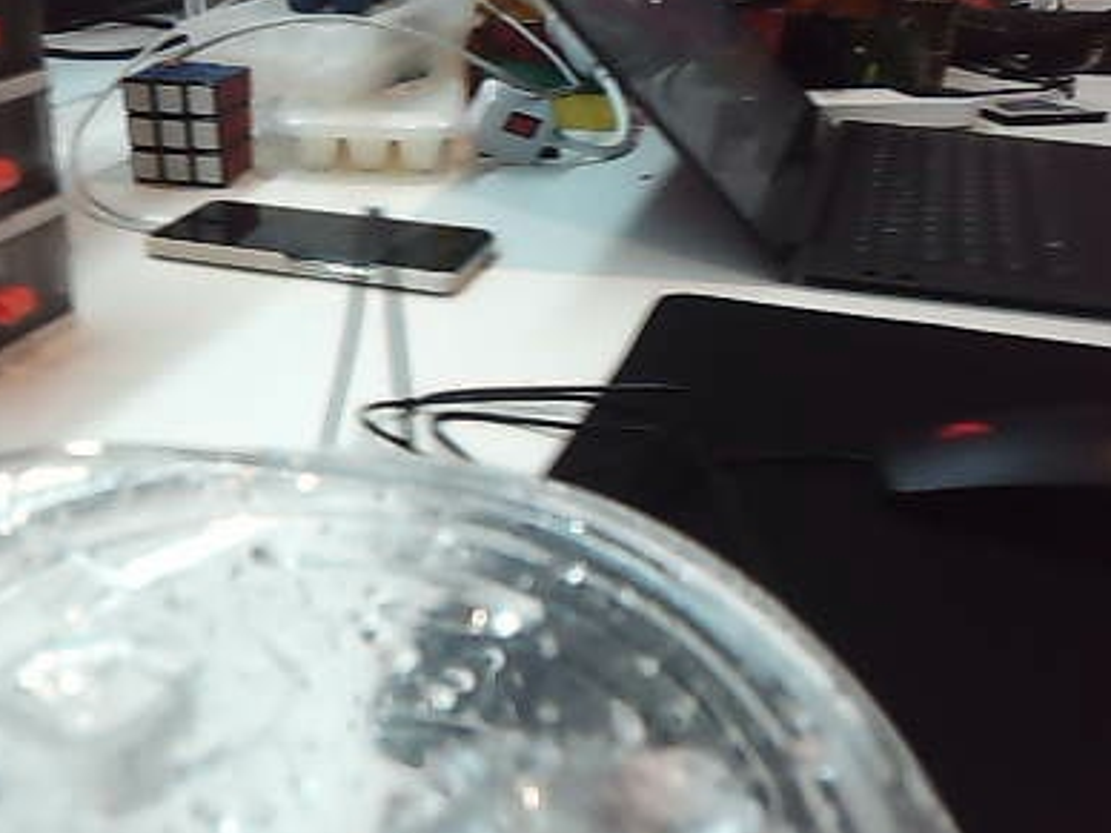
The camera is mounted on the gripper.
the puzzle cube_width (cm)	6.9
estimated depth of the laptop (cm)	68.8
the phone @ (376,250) observed depth (cm)	63.0
sensor-to-puzzle cube distance (cm)	73.0
